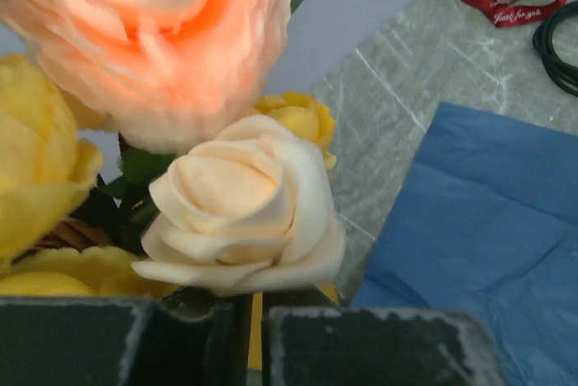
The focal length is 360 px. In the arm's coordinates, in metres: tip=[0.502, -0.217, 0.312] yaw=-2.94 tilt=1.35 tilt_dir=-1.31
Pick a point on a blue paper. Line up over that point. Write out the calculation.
Blue paper: pixel (501, 245)
Going straight down, the gripper lands at: (260, 239)
Error right in the image ≈ 0.188 m
Error up in the image ≈ 0.078 m
Image right, in the arm's axes = (cos(yaw), sin(yaw)) = (cos(-2.94), sin(-2.94)) = (-0.980, -0.200)
Image up, in the arm's axes = (-sin(yaw), cos(yaw)) = (0.200, -0.980)
Move = error right × image right + error up × image up = 0.188 × (-0.980, -0.200) + 0.078 × (0.200, -0.980) = (-0.169, -0.114) m
New position = tip + move = (0.502, -0.217) + (-0.169, -0.114) = (0.333, -0.331) m
Distance to move = √((-0.169)² + (-0.114)²) = 0.204 m
Already lined up (within 0.02 m)? 0.204 ≥ 0.02, so no
